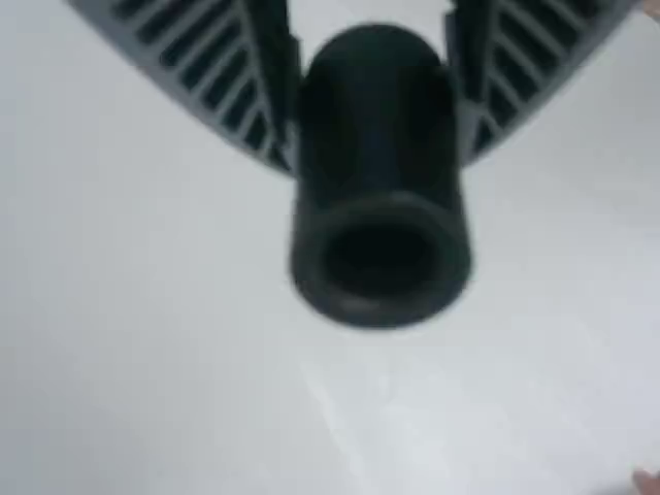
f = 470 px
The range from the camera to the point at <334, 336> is 0.247 m.
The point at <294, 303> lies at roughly 0.241 m from the camera.
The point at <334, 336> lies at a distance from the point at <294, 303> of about 0.028 m.
